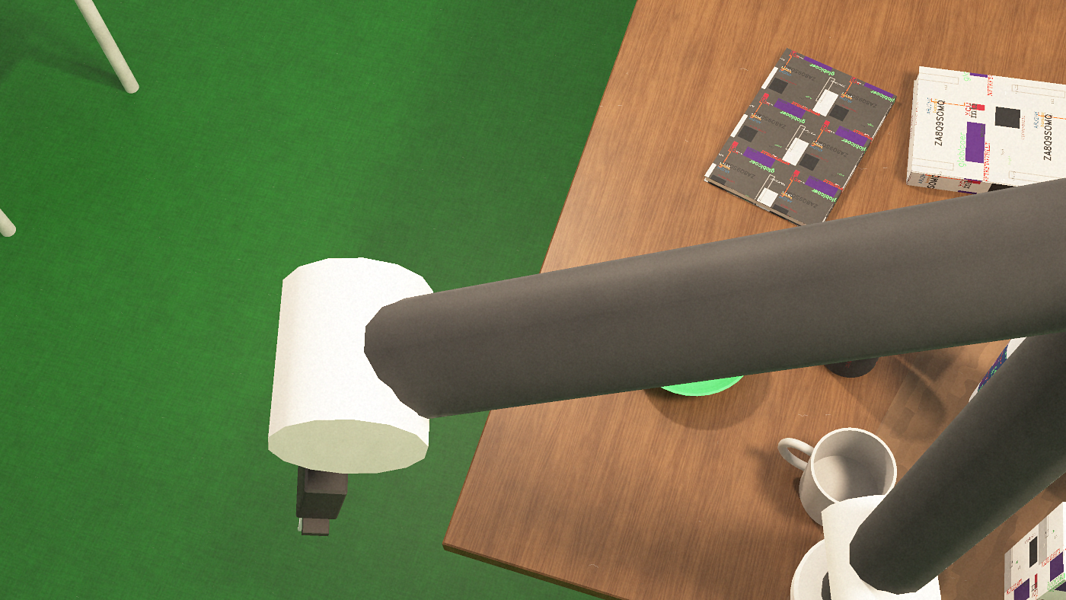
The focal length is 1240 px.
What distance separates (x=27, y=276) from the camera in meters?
2.325

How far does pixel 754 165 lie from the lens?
155.4cm

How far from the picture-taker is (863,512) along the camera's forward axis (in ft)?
3.820

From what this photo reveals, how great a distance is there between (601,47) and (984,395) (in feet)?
5.817

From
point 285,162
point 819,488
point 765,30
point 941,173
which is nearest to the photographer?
point 819,488

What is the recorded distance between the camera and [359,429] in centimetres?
75.2

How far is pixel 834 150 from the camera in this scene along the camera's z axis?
155.8 centimetres

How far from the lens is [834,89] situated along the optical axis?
1.600 m

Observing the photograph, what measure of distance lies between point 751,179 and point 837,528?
521mm

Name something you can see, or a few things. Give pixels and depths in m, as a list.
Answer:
- mug (841, 468): 1.380 m

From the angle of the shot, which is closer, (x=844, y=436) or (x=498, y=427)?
(x=844, y=436)

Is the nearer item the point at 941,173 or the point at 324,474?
the point at 324,474

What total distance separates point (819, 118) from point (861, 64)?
11.4 centimetres

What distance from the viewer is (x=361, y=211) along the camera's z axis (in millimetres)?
2354

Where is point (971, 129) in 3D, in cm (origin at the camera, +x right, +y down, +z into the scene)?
(54.6, -21.2, 154.0)

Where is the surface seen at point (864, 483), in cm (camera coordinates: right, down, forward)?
(36.7, 20.4, 137.1)

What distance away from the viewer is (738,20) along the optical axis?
1672mm

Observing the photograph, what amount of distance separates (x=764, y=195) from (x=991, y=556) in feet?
1.636
